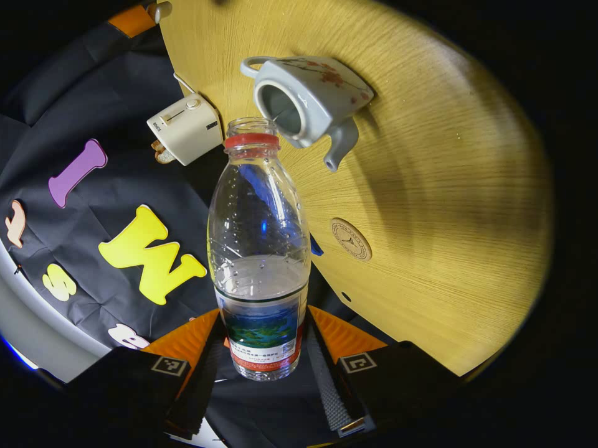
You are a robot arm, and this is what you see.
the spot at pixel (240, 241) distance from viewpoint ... 3.2 inches
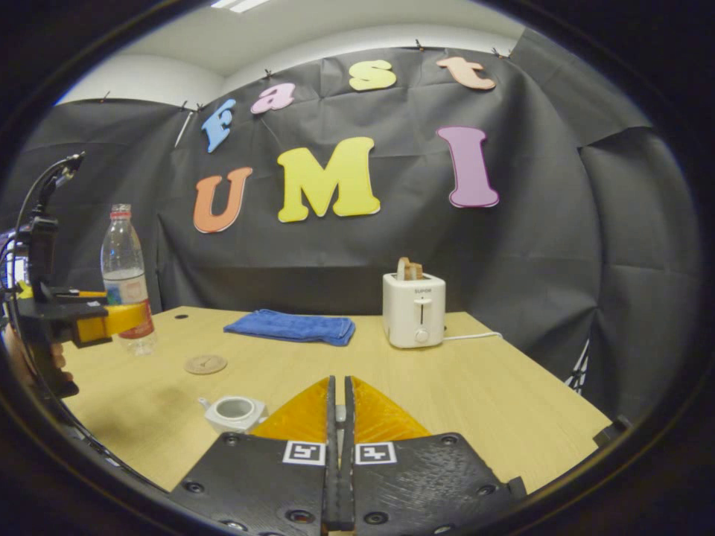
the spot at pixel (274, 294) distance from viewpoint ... 31.5 inches
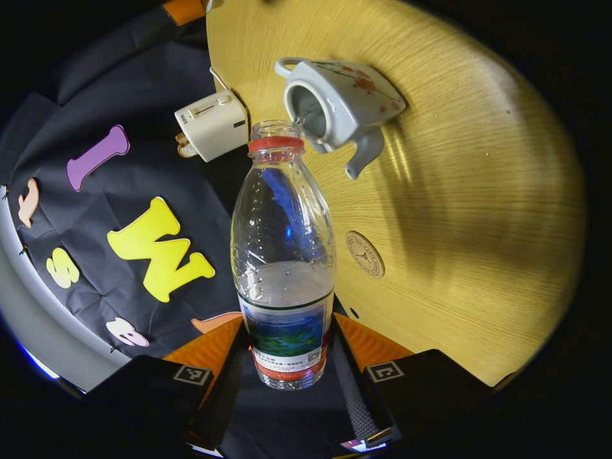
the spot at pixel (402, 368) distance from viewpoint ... 2.3 inches
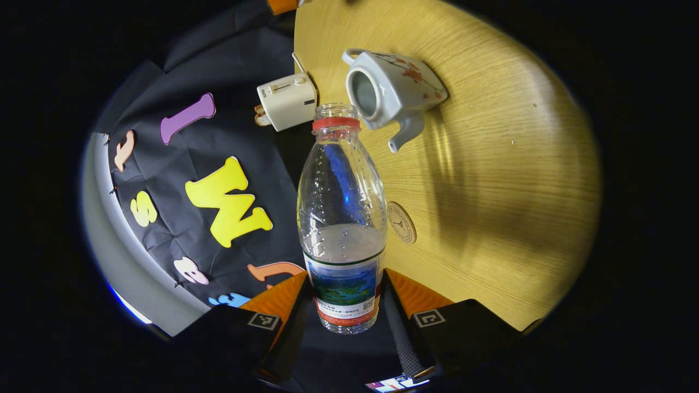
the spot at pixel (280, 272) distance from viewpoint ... 26.6 inches
